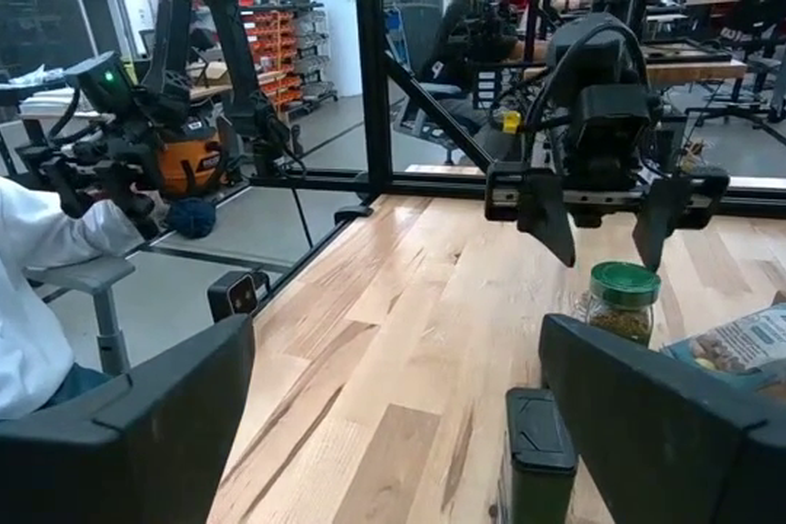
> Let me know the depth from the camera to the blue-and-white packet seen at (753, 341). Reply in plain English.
The camera is separated from the blue-and-white packet seen at (753, 341) by 371 millimeters.
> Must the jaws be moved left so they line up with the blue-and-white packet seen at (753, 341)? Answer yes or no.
No.
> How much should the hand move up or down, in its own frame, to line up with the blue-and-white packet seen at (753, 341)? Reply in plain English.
The gripper's vertical error to the blue-and-white packet seen at (753, 341), expressed in its own frame, is 133 millimeters down.
